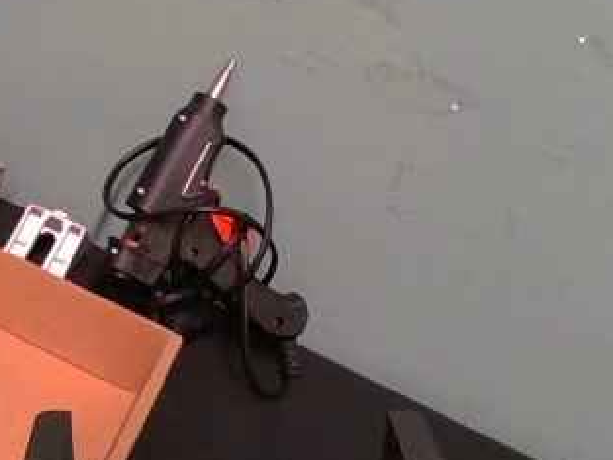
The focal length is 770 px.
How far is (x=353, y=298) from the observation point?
431mm

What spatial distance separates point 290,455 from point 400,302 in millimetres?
111

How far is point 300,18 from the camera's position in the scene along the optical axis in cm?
37.8

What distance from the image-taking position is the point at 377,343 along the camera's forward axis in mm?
439

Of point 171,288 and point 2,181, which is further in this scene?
point 2,181

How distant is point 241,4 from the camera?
1.246 feet

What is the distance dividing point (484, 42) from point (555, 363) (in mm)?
173

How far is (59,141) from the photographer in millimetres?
426

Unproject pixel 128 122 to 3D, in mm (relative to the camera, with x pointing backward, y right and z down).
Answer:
(-414, -98, -59)

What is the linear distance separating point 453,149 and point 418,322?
3.86 inches

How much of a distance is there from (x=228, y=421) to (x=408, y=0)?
0.21 m

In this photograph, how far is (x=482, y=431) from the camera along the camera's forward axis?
1.468 ft

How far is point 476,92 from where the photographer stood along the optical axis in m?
0.38

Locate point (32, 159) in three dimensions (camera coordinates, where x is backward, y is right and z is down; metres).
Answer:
(-0.433, -0.160, -0.041)

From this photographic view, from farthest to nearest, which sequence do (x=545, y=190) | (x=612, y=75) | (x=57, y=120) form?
(x=57, y=120), (x=545, y=190), (x=612, y=75)

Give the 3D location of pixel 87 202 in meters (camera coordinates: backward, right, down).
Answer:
(-0.437, -0.128, -0.016)

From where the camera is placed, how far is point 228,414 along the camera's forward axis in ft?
1.19

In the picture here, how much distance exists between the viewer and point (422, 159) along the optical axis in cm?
39.6

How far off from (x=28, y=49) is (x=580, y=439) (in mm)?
368

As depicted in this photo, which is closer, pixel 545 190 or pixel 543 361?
pixel 545 190

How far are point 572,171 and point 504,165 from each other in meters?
0.03

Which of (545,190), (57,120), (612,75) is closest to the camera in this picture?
(612,75)

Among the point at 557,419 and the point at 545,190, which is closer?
the point at 545,190
